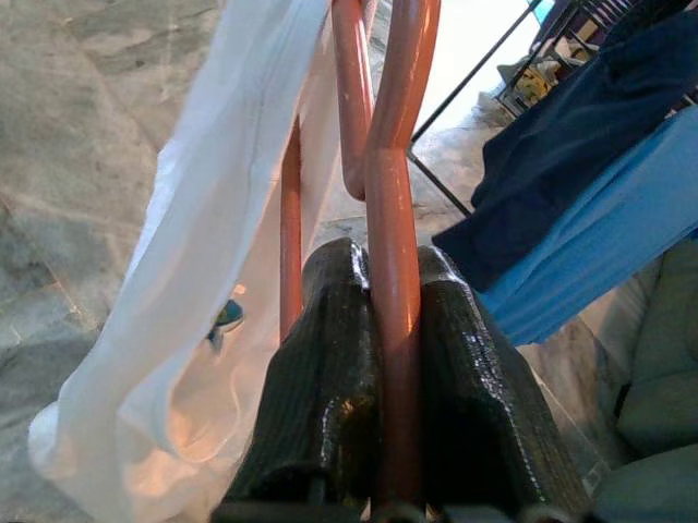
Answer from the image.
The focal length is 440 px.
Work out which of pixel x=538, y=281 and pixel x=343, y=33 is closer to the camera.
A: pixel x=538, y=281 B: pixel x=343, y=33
B

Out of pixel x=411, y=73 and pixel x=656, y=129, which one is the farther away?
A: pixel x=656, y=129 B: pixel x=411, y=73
A

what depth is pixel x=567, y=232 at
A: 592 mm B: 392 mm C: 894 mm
A

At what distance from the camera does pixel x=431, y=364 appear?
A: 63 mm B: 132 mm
A

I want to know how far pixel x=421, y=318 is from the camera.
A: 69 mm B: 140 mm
A

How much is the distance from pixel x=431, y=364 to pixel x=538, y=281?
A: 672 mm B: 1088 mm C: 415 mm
A

